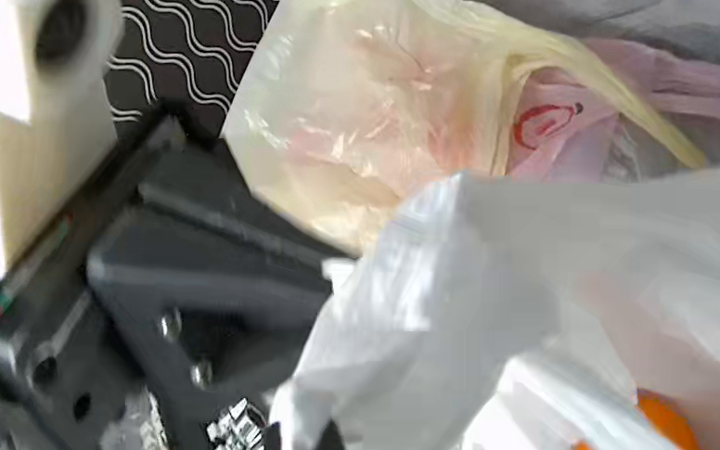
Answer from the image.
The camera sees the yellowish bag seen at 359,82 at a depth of 57.9 cm.
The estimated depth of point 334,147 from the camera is 59.5 cm.
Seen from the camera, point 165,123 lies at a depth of 20.2 cm.
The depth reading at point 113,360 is 17.9 cm.
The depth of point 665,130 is 47.6 cm.
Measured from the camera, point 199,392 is 18.9 cm away.
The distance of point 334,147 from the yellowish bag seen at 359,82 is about 6.4 cm.
